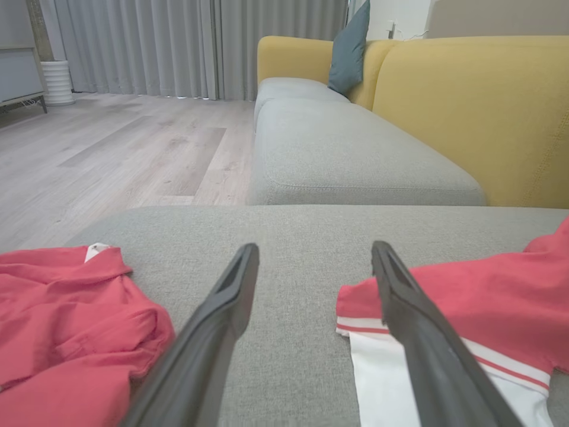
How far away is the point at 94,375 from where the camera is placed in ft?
0.544

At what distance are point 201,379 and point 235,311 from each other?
0.020 metres

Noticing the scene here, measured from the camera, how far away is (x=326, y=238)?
1.178 feet

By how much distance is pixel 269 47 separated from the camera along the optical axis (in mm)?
2609

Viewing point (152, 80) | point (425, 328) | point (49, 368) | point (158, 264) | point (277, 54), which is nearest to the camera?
point (425, 328)

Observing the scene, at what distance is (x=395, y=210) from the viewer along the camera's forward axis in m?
0.447

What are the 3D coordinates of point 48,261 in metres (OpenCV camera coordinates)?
(-0.229, 0.047, 0.295)

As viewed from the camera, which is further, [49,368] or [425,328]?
[49,368]

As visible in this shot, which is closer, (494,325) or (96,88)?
(494,325)

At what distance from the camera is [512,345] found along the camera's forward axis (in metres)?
0.196

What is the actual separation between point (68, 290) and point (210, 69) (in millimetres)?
3664

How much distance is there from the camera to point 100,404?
15.3cm

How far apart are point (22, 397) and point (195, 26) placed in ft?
12.581

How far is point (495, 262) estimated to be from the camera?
234mm

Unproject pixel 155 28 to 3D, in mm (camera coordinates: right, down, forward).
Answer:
(-1366, -1976, 3252)

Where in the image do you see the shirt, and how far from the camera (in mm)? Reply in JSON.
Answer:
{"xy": [526, 308], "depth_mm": 198}

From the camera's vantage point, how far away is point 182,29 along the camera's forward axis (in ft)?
10.704

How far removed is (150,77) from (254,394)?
3973mm
